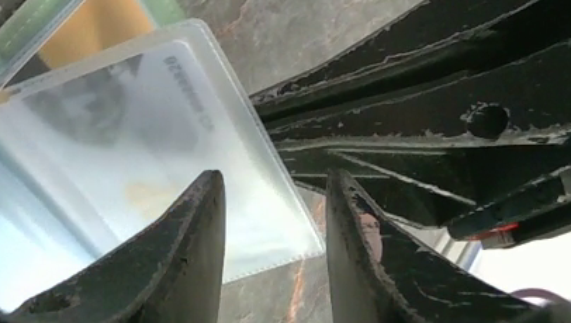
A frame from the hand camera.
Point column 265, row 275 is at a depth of eleven inches.
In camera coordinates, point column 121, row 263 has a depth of four inches.
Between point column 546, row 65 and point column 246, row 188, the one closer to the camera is point column 546, row 65.
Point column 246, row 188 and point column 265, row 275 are five inches apart.
